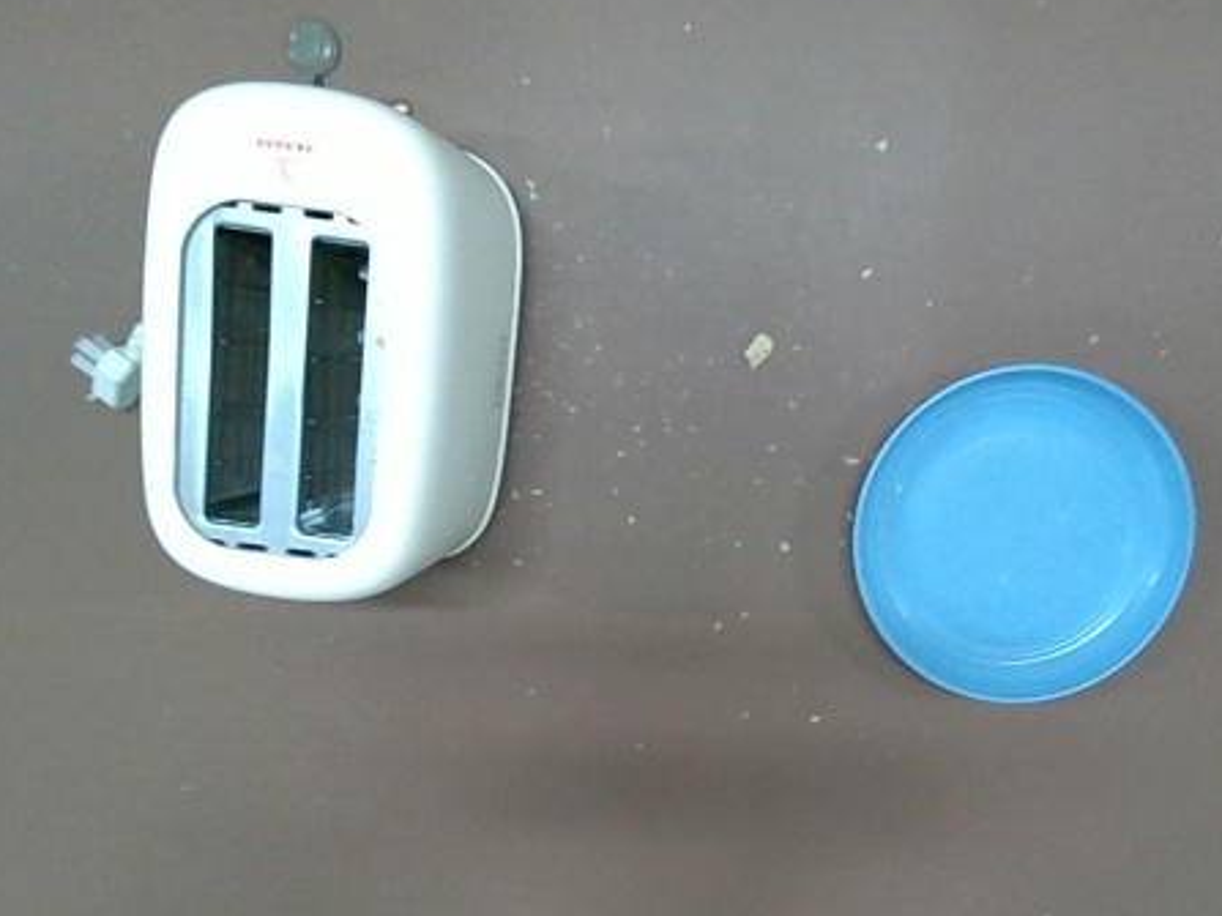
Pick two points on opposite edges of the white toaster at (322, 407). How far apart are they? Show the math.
True size ≈ 21.7 cm
Edge pixels: (309, 600), (345, 93)
Size in the image = √((345 - 309)² + (600 - 93)²) = 508 px
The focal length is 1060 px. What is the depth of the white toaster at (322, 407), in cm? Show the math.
Distance from the camera = focal length × true size / size in the image = 1060 × 21.7 / 508 = 45.3 cm
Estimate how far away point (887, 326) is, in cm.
61.1
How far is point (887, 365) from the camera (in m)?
0.61
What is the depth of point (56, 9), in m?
0.57
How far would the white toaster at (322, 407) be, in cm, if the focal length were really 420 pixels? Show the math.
Distance from the camera = focal length × true size / size in the image = 420 × 21.7 / 508 = 17.9 cm
